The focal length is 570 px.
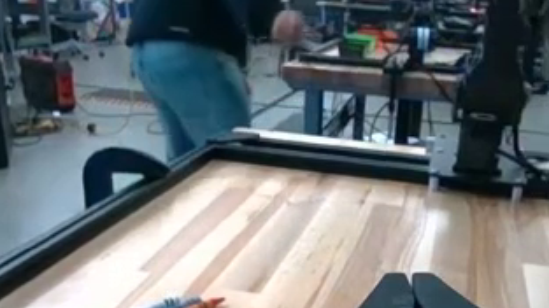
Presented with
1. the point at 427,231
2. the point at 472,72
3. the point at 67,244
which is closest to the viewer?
the point at 67,244

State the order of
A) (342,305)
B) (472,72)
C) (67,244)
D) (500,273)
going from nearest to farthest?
(342,305), (500,273), (67,244), (472,72)

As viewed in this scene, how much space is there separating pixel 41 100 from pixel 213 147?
14.402ft

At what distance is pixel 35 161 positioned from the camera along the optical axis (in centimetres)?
381.3

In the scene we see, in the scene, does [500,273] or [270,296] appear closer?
[270,296]

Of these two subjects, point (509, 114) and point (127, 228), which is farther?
point (509, 114)

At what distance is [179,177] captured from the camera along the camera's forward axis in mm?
739

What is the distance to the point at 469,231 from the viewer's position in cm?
59.6

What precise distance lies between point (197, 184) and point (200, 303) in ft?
0.970

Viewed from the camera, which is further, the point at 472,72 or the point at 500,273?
the point at 472,72

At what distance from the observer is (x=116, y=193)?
66.2cm

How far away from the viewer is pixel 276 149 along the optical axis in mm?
833

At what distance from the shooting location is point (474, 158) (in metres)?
0.722

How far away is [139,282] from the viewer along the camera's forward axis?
49.2 cm

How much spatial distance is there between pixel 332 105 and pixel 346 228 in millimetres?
1701

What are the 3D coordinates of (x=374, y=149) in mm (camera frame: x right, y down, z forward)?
(150, -6, 842)

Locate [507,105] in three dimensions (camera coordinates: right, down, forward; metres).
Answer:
(0.287, -0.060, 0.673)

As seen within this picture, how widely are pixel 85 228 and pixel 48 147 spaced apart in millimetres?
3740

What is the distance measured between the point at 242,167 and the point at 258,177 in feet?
0.158

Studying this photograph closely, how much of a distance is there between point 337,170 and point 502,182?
22.3cm

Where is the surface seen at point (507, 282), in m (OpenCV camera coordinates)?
(0.212, 0.117, 0.486)

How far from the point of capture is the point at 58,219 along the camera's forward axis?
2.908 meters

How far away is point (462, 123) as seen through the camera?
0.722 meters
